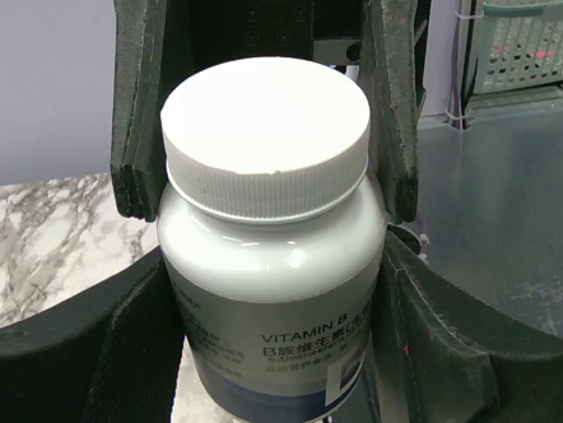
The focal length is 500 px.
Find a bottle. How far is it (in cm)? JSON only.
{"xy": [270, 223], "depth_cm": 8.6}
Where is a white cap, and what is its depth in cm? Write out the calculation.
Location: (265, 135)
Edges: (164, 139), (367, 139)
Size in the image = 367 − 164 = 203 px
True size ≈ 3.5 cm
Distance = focal length × true size ÷ size in the image = 500 × 3.5 ÷ 203 = 8.6 cm
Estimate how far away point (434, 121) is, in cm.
83.7
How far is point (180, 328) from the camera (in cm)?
12.2
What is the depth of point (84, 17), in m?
0.695
